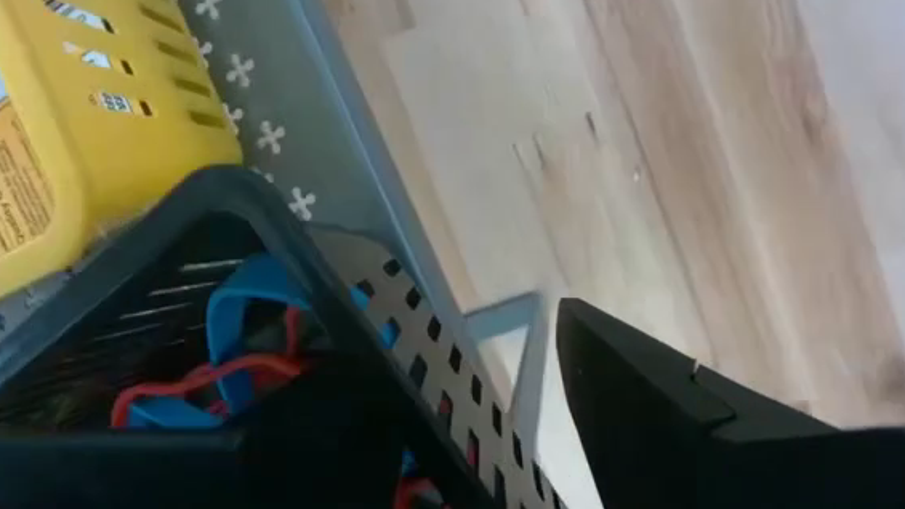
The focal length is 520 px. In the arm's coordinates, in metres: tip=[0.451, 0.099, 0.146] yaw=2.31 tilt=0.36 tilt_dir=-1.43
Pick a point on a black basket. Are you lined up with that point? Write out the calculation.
Black basket: at (410, 341)
Spot straight below the gripper: (491, 322)
Offset right in the picture ≈ -0.009 m
Offset up in the picture ≈ 0.004 m
Picture right, in the arm's axes = (cos(yaw), sin(yaw)) = (cos(2.31), sin(2.31)) = (-0.674, 0.739)
Picture up, in the arm's axes = (-sin(yaw), cos(yaw)) = (-0.739, -0.674)
Move = offset right × picture right + offset up × picture up = -0.009 × (-0.674, 0.739) + 0.004 × (-0.739, -0.674) = (0.003, -0.009) m
Goal = tip + move = (0.451, 0.099) + (0.003, -0.009) = (0.454, 0.090) m
Length of the move = √(0.003² + (-0.009)²) = 0.009 m
Lined up (within 0.02 m)? 0.009 < 0.02, so yes
